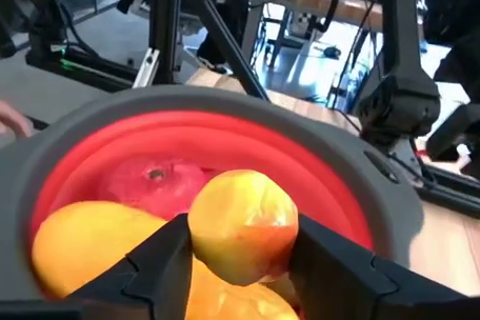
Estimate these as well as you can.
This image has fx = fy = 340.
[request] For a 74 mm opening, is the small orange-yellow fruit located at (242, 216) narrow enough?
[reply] yep
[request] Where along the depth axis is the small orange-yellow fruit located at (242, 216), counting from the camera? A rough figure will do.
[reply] around 90 mm
